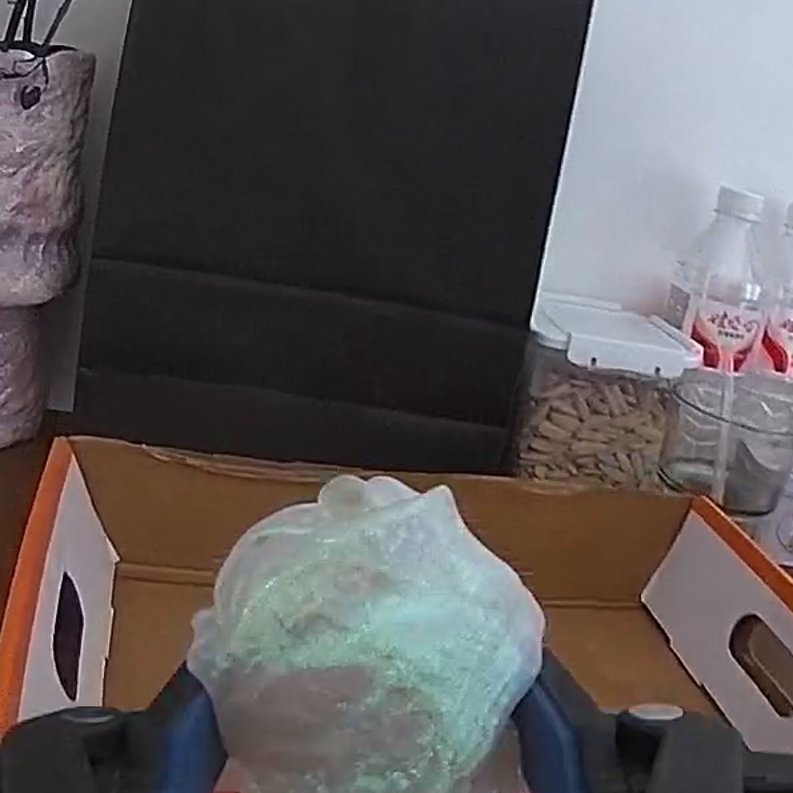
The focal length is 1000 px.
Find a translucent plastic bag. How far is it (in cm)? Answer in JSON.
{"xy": [365, 649], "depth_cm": 12.1}
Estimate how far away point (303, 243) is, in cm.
55.0
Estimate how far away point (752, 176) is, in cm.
67.0
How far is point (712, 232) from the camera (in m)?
0.648
